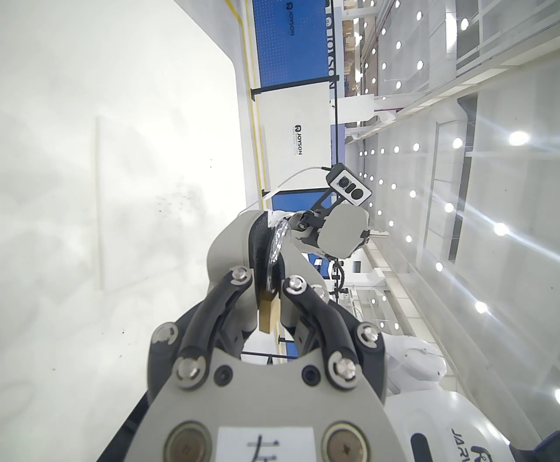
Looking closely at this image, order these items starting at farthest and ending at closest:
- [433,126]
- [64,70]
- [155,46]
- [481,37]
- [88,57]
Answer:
1. [433,126]
2. [481,37]
3. [155,46]
4. [88,57]
5. [64,70]

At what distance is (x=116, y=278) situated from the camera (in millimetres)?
254

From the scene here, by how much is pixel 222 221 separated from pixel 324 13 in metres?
3.27

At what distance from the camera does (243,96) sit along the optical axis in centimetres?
258.8

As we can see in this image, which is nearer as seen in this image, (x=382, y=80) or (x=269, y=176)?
(x=269, y=176)

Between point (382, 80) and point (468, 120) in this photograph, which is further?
point (382, 80)

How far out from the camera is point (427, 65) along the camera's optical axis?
4.57 m

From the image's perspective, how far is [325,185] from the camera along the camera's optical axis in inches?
125.80

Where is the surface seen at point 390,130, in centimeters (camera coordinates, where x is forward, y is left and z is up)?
(662.0, -385.0, 328.7)

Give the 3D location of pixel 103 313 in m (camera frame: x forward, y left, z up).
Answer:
(0.238, 0.200, -0.098)

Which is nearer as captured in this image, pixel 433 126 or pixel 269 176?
pixel 269 176

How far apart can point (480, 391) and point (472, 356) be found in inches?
24.15

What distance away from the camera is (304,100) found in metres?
2.80

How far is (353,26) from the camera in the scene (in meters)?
5.75

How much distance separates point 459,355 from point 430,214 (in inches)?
127.28

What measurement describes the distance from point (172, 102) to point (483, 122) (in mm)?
5742

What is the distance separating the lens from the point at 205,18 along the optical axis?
5.503 feet

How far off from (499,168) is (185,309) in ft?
17.57

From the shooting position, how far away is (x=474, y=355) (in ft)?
11.79

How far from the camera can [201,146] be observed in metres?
0.44

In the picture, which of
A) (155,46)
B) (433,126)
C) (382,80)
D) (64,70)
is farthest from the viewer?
(382,80)

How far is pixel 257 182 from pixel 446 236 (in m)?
4.73

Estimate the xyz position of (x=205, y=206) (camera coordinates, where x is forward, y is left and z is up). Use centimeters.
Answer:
(46.0, 14.7, 5.6)
